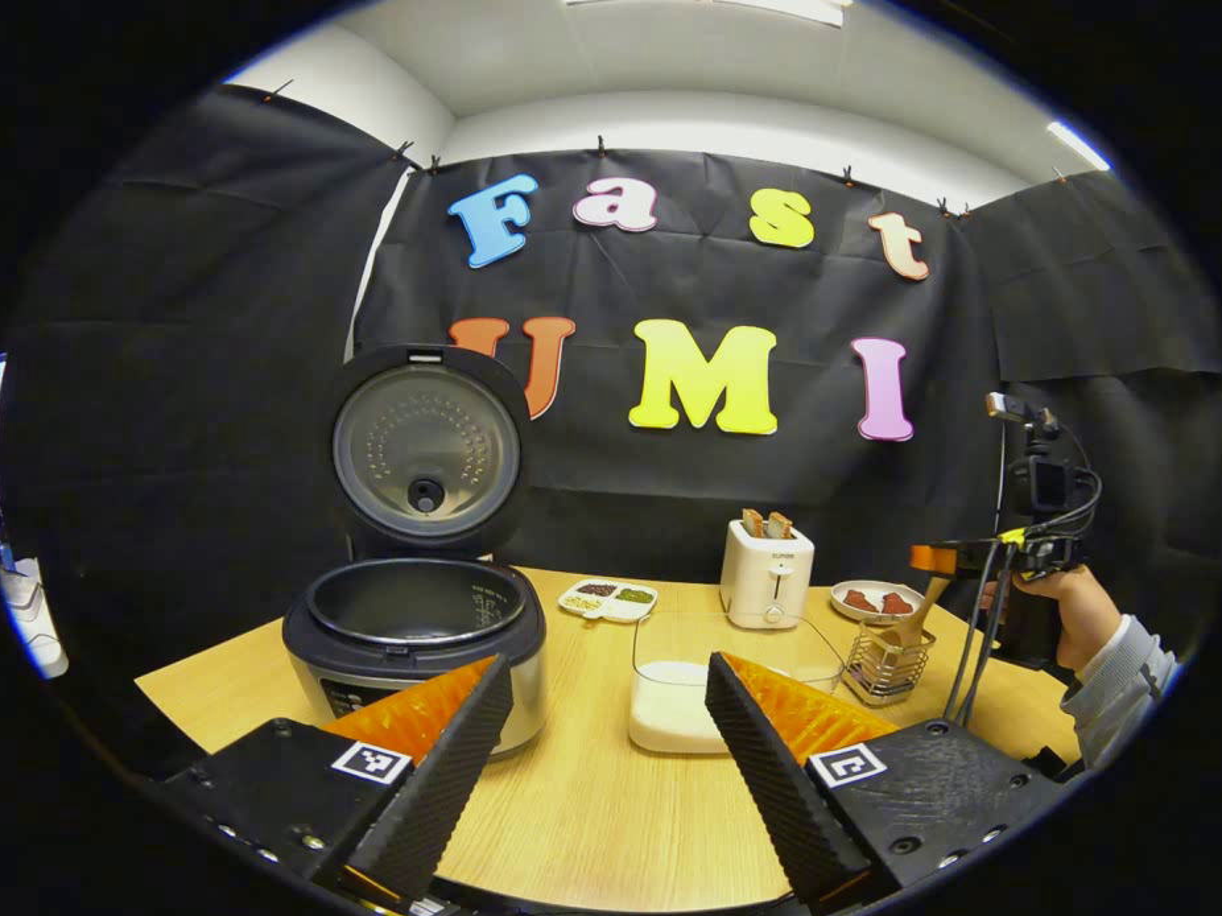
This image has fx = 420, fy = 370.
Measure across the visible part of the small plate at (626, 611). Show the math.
Actual size ≈ 16.1 cm
Opposite edges: (560, 596), (653, 604)
Size in pixels = sqrt((653 - 560)^2 + (604 - 596)^2) = 93 px
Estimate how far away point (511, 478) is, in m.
0.423
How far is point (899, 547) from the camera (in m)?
0.845
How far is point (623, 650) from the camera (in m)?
0.530
